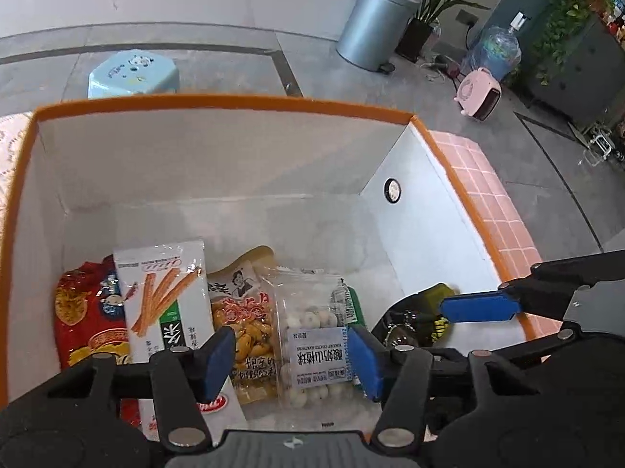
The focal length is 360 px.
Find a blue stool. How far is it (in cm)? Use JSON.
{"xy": [133, 71], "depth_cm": 76.0}
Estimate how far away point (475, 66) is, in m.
1.78
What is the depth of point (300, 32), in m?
1.39
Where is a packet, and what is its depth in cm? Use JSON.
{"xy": [242, 306], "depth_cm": 23.8}
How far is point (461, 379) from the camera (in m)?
0.09
